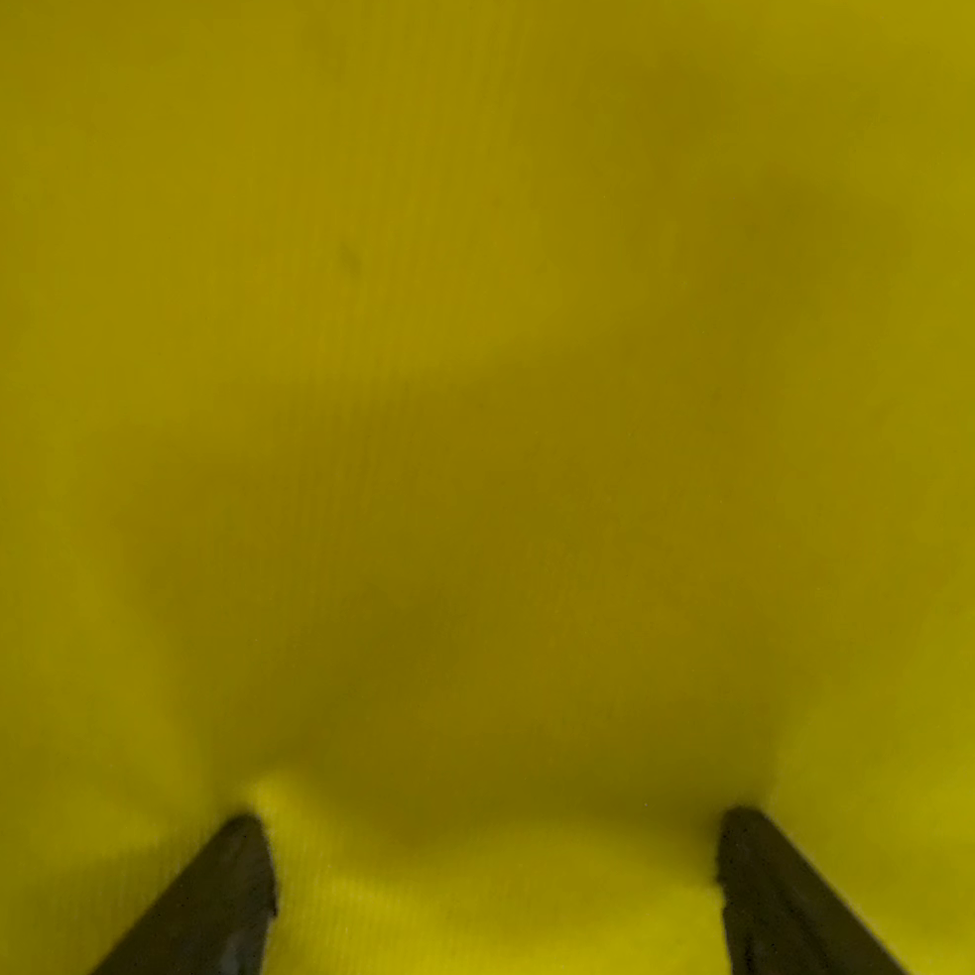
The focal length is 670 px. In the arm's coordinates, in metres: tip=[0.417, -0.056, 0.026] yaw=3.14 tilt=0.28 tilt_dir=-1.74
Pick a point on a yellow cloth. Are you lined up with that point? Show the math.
Yellow cloth: pixel (483, 381)
Going straight down, the gripper lands at: (472, 851)
Error right in the picture ≈ 0.001 m
Error up in the picture ≈ 0.063 m
Picture right, in the arm's axes = (cos(yaw), sin(yaw)) = (cos(3.14), sin(3.14)) = (-1.000, 0.002)
Picture up, in the arm's axes = (-sin(yaw), cos(yaw)) = (-0.002, -1.000)
Move = error right * picture right + error up * picture up = 0.001 * (-1.000, 0.002) + 0.063 * (-0.002, -1.000) = (-0.001, -0.063) m
Target = tip + move = (0.417, -0.056) + (-0.001, -0.063) = (0.416, -0.119) m
Length of the move = sqrt((-0.001)^2 + (-0.063)^2) = 0.063 m
Lined up (within 0.02 m)? 0.063 >= 0.02, so no
